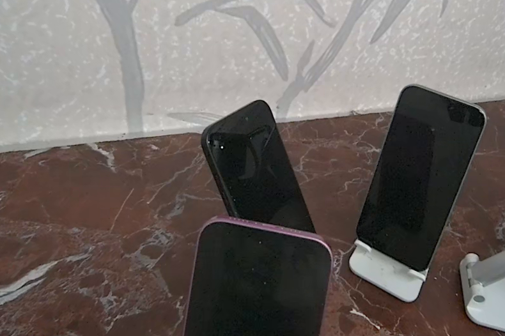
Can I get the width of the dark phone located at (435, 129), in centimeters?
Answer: 6.8 cm
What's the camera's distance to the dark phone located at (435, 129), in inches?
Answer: 14.1 in
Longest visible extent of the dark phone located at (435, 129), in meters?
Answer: 0.143 m
